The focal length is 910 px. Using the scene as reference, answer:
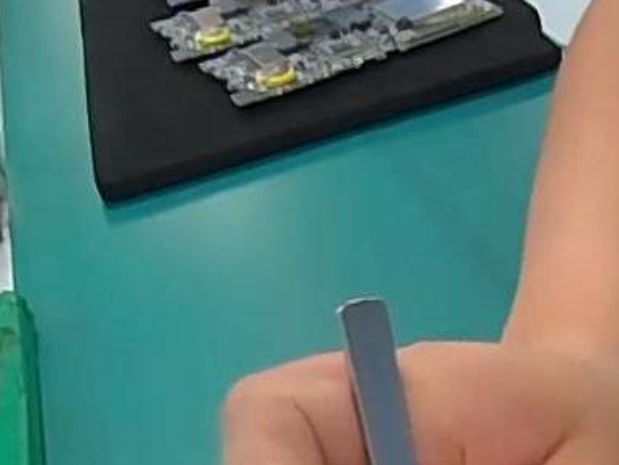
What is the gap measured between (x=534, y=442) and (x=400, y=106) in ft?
0.957

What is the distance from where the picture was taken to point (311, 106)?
453mm

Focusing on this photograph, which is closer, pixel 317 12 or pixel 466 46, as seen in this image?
pixel 466 46

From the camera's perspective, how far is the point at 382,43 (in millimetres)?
482

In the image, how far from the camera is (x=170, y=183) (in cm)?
43.9

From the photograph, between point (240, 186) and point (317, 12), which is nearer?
point (240, 186)

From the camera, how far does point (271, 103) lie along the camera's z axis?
45.6cm

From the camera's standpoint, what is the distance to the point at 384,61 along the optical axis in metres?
0.470

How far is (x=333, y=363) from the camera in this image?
0.549 ft

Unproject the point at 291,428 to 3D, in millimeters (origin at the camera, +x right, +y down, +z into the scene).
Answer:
(-3, 34, 157)

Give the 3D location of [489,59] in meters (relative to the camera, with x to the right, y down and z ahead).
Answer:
(0.090, -0.087, 0.453)

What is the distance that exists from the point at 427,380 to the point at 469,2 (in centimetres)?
36.5

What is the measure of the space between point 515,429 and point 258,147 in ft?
0.951

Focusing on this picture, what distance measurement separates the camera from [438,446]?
170mm

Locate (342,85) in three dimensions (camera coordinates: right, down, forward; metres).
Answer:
(0.017, -0.074, 0.460)

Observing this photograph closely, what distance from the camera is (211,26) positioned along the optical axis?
0.539 m

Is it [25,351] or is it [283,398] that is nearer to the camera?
[283,398]

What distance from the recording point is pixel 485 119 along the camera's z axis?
437mm

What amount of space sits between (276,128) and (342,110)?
0.033 meters

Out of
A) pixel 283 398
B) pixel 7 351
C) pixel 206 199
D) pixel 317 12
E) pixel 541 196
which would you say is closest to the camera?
pixel 283 398

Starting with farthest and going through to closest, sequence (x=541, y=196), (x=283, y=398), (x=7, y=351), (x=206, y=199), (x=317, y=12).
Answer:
(x=317, y=12), (x=206, y=199), (x=7, y=351), (x=541, y=196), (x=283, y=398)
